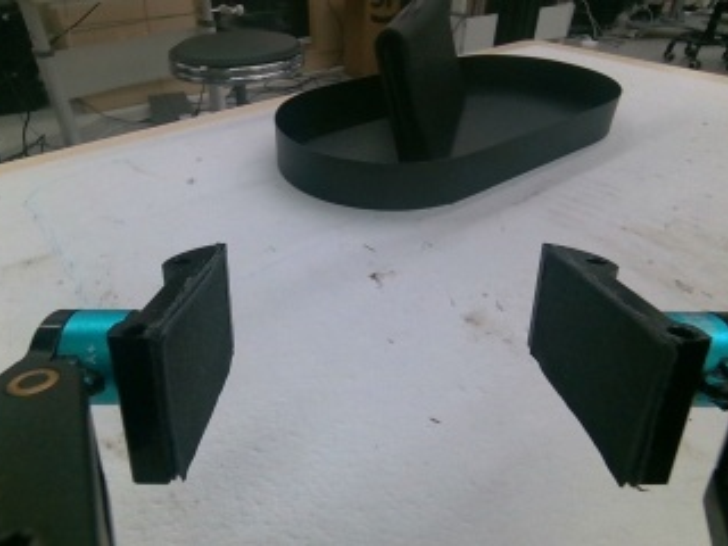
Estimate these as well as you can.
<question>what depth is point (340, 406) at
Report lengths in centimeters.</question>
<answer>17.9 cm.</answer>
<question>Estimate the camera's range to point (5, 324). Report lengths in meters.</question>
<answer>0.208 m.</answer>
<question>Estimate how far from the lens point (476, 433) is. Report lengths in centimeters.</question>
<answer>17.1 cm.</answer>
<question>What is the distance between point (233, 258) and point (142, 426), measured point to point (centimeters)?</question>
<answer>18.3 cm.</answer>
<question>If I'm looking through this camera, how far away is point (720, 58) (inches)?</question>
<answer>118.2 in.</answer>
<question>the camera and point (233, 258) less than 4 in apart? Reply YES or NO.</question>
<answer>NO.</answer>
